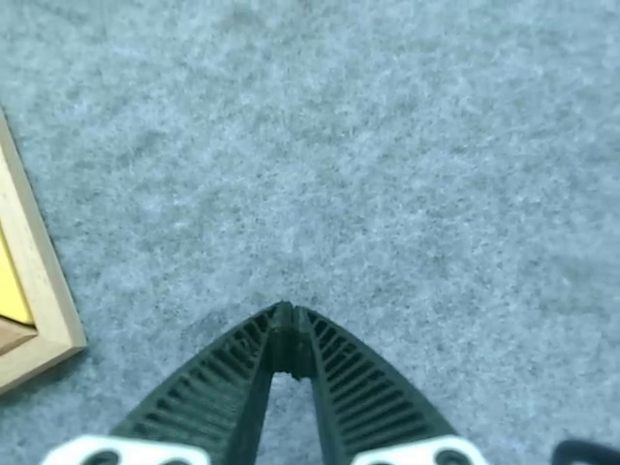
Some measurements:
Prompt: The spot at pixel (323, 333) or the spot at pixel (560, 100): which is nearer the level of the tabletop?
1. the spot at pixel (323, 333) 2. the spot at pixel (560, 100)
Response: 2.

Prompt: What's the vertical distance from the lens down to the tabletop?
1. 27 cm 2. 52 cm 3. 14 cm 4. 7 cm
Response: 3.

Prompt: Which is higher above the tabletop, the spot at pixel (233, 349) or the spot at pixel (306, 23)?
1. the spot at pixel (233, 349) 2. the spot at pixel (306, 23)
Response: 1.

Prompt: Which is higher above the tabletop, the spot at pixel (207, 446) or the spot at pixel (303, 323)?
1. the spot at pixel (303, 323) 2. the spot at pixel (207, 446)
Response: 2.

